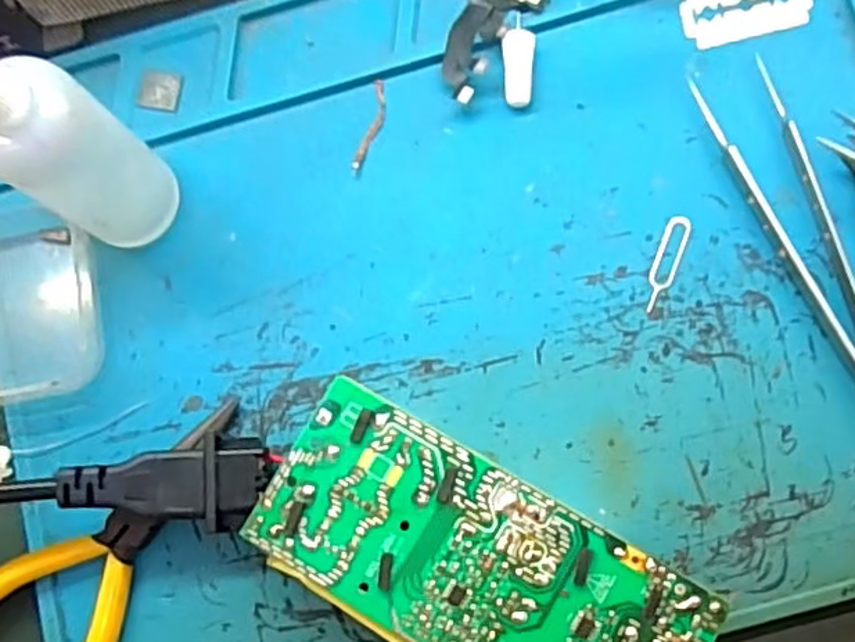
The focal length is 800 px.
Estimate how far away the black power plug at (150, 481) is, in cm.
24.6
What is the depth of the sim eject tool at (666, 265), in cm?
25.9
